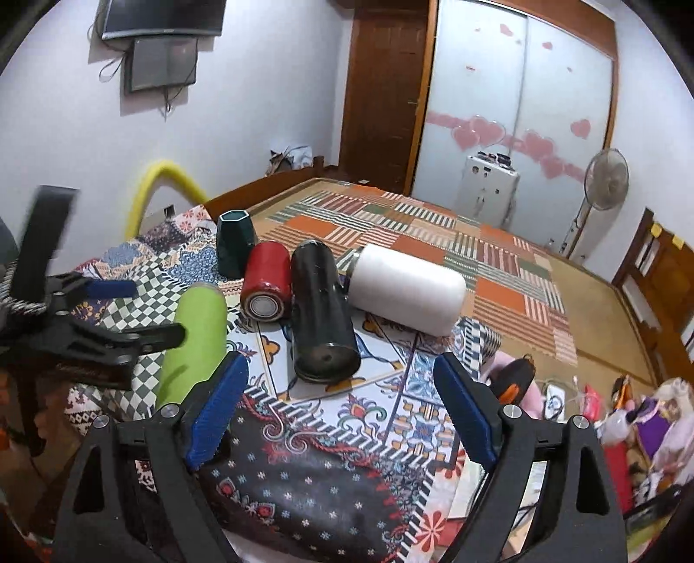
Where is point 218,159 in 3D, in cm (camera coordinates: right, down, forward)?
(-77.1, -81.7, 144.6)

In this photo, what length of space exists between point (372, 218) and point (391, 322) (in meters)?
0.79

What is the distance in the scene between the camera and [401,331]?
0.33 metres

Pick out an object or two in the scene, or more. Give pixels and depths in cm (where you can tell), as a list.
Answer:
- woven mat (412,243): 92.4 cm
- patterned cloth (303,477): 18.1 cm
- black flask (321,303): 26.7 cm
- fan (603,182)

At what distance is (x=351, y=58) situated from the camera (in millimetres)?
2032

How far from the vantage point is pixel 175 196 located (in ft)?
4.13

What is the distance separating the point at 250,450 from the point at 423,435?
161 mm

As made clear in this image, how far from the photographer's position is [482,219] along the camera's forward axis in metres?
1.57

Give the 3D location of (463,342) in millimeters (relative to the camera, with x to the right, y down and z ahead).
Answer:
(163, 72, 320)

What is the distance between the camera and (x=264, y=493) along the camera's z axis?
0.16 metres

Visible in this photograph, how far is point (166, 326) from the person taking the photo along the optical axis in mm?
155

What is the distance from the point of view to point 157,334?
5.69 inches

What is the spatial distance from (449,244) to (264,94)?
166.0 centimetres

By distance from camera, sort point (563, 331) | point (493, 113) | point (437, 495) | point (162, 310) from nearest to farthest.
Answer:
point (437, 495)
point (162, 310)
point (563, 331)
point (493, 113)

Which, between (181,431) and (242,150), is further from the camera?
(242,150)

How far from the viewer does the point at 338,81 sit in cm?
225.3

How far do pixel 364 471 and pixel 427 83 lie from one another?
2.21 metres

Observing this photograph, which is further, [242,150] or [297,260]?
[242,150]
